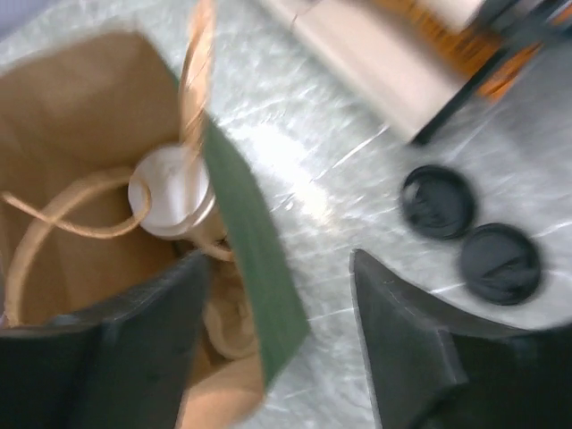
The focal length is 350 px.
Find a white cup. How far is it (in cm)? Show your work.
Location: (183, 214)
Opposite edges: (159, 148), (186, 238)
Size in the image = sqrt((186 - 159)^2 + (238 - 148)^2) = 94 px
Real size ≈ 8.4 cm
Depth = focal length * real size / size in the image = 350 * 8.4 / 94 = 31.3 cm
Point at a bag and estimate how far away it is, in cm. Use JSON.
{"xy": [86, 109], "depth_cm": 24.3}
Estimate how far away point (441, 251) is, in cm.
41.2
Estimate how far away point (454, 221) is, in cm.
40.9
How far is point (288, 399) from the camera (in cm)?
40.0
